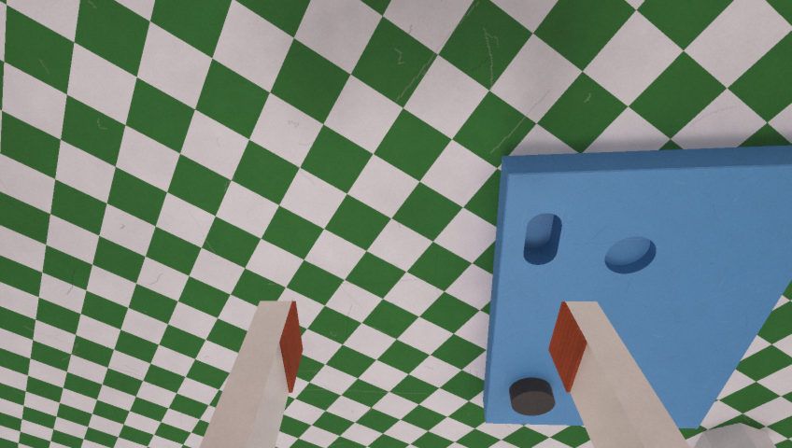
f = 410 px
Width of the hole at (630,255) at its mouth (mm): 21 mm
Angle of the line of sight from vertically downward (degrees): 35°
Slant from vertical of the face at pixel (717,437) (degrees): 0°
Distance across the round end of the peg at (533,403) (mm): 24 mm
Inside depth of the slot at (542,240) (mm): 12 mm
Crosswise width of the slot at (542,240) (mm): 14 mm
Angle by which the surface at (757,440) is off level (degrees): 90°
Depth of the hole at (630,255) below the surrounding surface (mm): 6 mm
